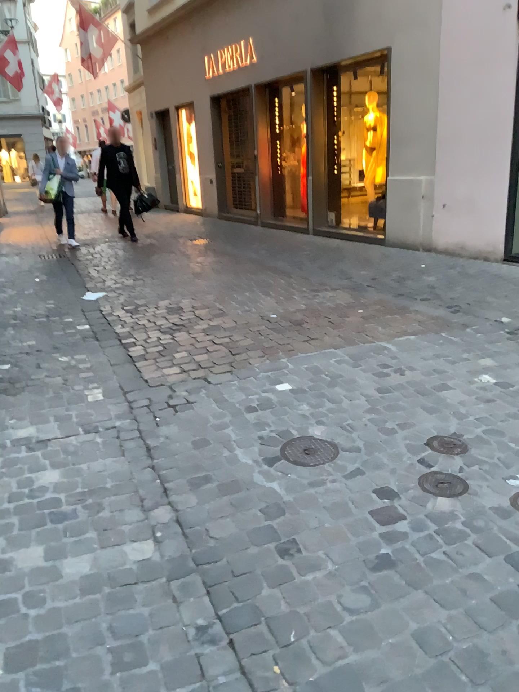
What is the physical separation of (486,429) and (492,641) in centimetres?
120

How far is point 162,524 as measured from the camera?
207 centimetres

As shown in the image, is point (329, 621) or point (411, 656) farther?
point (329, 621)

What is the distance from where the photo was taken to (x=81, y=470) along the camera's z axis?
2.43 m

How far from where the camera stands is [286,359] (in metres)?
3.59

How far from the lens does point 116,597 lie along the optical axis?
174 centimetres

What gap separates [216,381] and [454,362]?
1.40 m

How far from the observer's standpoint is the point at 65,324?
4.70m

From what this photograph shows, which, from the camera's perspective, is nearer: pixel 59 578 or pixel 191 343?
pixel 59 578

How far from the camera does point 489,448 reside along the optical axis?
2.41 meters

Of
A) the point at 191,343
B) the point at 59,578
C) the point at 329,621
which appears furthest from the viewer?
the point at 191,343

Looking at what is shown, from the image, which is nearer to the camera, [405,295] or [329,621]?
[329,621]

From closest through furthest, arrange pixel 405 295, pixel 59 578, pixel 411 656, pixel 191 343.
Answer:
pixel 411 656 → pixel 59 578 → pixel 191 343 → pixel 405 295

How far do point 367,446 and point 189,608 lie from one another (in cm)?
110

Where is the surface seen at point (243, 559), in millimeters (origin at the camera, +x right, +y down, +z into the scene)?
(-49, 716, 1864)

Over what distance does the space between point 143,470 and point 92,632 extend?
0.87 meters

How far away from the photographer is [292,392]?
10.2 feet

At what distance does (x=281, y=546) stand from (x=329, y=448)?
67cm

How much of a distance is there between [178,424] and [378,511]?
45.6 inches

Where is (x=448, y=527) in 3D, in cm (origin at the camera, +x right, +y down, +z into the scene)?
(64, 63, 193)

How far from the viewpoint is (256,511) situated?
6.92 ft

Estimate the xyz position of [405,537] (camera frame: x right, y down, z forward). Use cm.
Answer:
(48, 66, 190)

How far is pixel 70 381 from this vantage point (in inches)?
136
